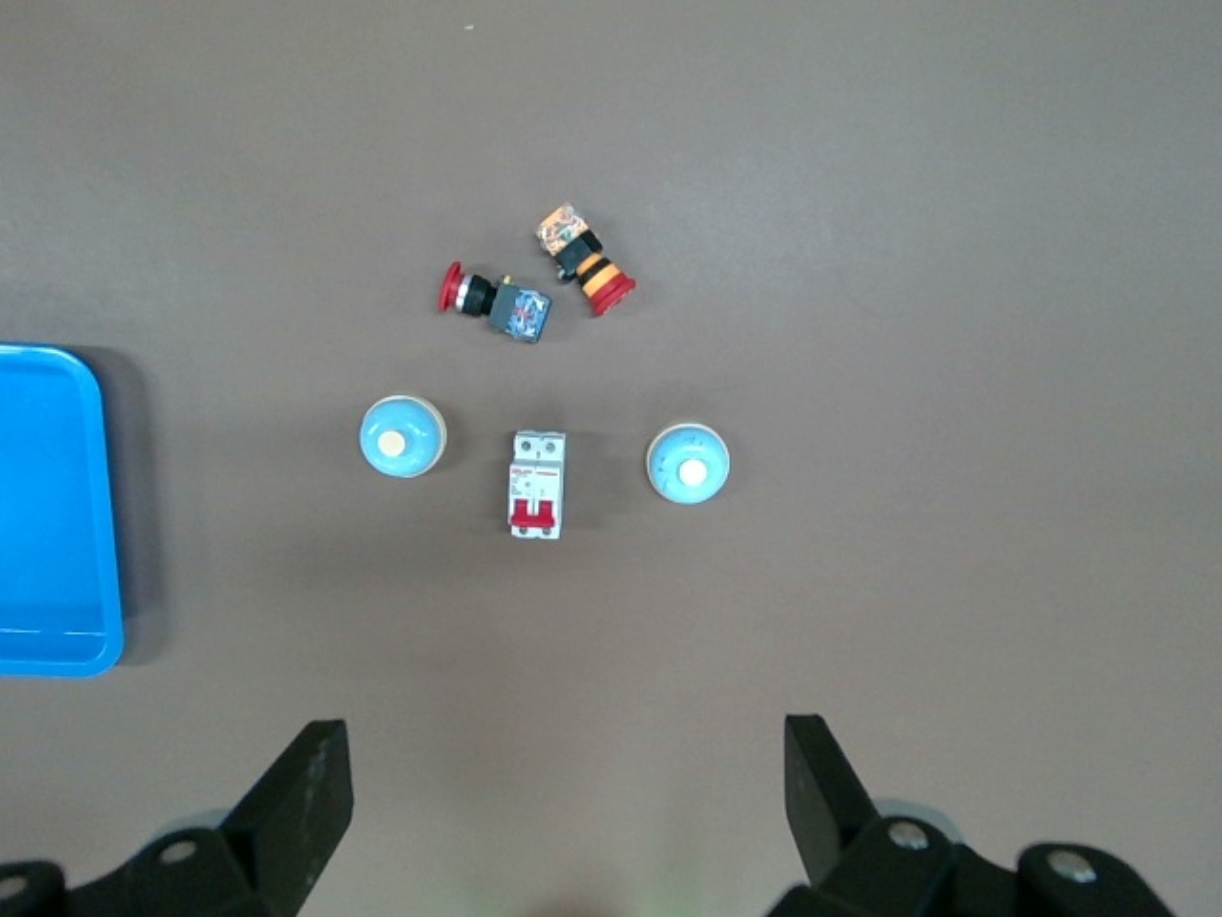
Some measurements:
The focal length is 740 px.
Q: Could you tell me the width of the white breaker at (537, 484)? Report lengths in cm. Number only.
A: 3.9
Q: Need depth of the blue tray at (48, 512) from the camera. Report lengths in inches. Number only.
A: 23.1
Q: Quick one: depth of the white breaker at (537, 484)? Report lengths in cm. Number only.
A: 52.4
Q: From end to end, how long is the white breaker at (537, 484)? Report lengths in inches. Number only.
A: 3.1
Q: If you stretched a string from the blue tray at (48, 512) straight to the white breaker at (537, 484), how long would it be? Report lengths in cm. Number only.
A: 40.5
